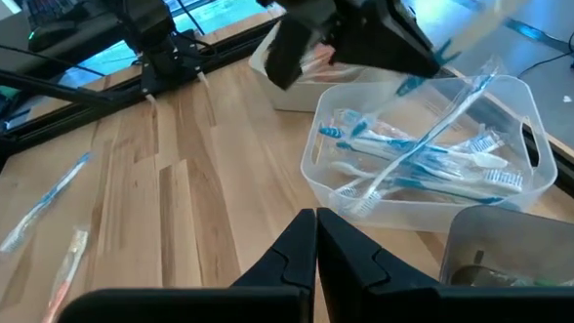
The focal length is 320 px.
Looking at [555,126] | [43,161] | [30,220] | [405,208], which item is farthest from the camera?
[555,126]

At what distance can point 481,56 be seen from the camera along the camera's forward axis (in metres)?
1.740

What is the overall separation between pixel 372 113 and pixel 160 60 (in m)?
0.415

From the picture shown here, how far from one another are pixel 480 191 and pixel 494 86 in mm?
114

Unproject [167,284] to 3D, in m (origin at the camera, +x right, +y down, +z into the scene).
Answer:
(-0.129, 0.133, 0.341)

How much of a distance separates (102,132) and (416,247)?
56.1 cm

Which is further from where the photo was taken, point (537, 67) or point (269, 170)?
point (537, 67)

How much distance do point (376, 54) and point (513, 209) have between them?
17.1cm

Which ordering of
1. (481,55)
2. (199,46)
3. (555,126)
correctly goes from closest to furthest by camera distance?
(199,46), (555,126), (481,55)

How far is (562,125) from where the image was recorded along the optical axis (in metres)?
1.312

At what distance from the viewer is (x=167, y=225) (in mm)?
396

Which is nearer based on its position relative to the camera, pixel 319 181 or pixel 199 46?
pixel 319 181

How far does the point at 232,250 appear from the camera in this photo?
348 millimetres

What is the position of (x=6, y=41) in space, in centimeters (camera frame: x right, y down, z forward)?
(-77.6, -33.1, 87.7)

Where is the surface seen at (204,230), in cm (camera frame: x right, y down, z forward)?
(-9.8, 8.2, 37.6)

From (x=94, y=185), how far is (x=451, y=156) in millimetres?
494

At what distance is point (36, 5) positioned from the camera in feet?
3.161

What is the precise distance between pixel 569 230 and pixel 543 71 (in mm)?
1787

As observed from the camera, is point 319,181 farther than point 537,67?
No

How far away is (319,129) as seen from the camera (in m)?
0.345

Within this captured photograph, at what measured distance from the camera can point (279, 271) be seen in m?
0.063

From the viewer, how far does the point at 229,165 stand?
43.9 centimetres

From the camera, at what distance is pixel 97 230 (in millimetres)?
421
